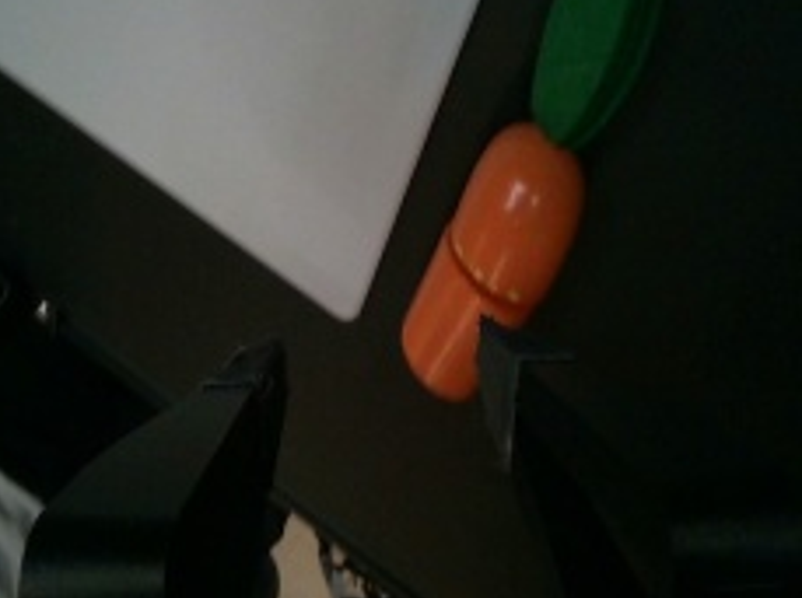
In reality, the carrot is 34 mm wide.
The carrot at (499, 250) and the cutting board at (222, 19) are 120 mm apart.
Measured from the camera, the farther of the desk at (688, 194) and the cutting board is the cutting board.
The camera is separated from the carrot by 168 mm.
